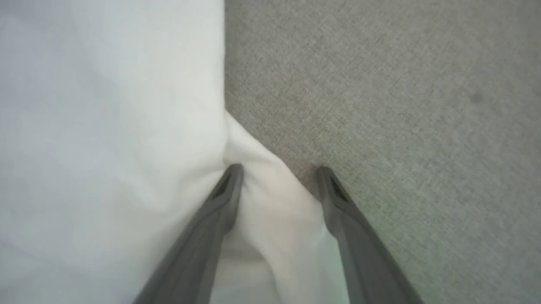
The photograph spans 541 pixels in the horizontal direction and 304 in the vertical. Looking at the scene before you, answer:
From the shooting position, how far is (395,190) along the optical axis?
84mm

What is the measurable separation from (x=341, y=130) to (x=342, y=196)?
27mm

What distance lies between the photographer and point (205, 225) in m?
0.071

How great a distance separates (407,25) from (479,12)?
40 mm

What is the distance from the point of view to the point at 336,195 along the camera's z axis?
0.083 meters

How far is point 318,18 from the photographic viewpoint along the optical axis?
88mm

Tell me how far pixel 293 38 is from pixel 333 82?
2.6 cm

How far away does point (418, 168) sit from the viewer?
84 millimetres

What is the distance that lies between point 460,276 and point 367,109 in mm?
78

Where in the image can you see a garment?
(104, 126)

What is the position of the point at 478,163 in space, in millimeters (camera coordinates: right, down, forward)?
(87, 5, 85)

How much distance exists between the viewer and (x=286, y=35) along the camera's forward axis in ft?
0.297

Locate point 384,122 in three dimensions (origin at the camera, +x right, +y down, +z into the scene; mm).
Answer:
(46, -12, 85)

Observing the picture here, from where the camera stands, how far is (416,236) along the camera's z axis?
0.083 metres

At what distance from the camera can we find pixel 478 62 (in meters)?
0.089
